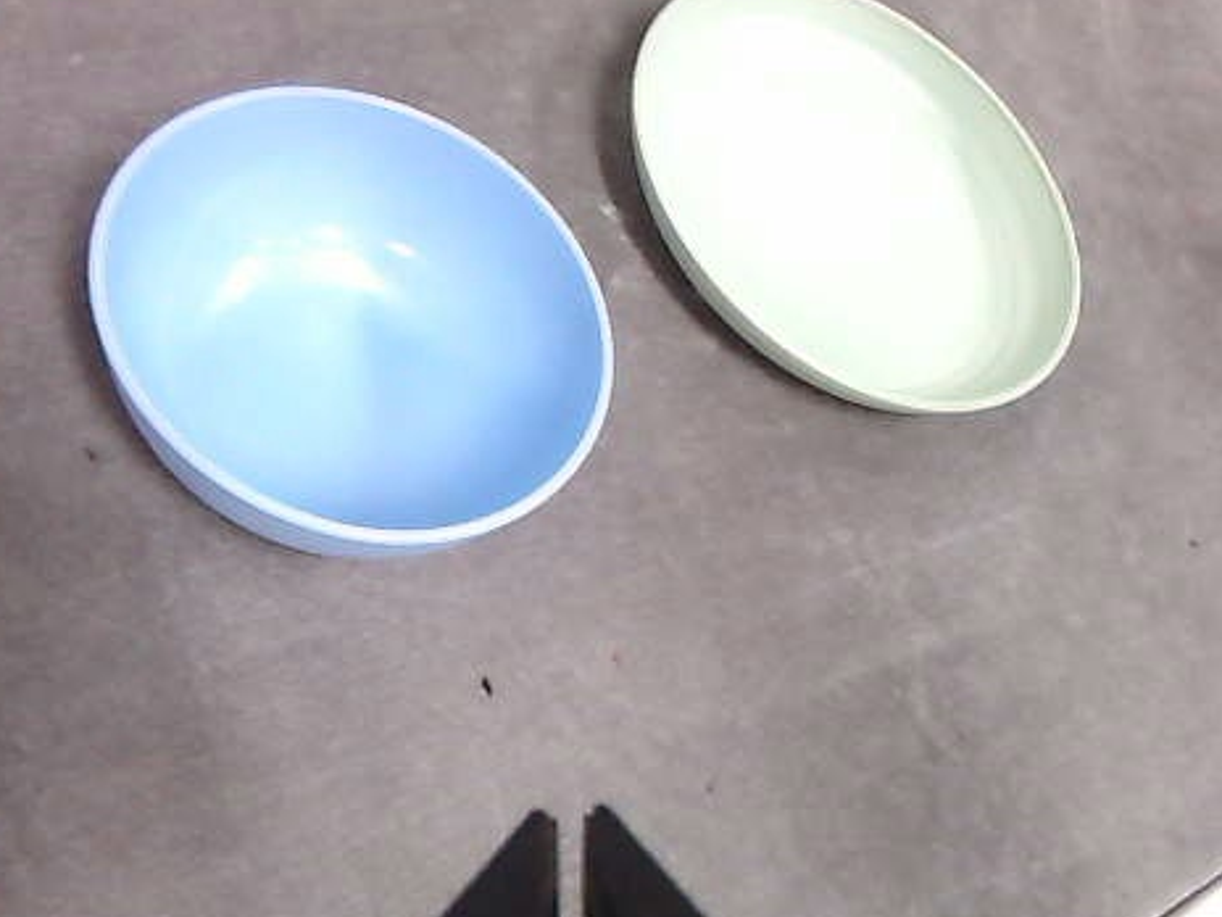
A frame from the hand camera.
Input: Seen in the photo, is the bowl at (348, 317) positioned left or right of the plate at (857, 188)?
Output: left
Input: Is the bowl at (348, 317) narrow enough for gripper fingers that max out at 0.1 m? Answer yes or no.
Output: no
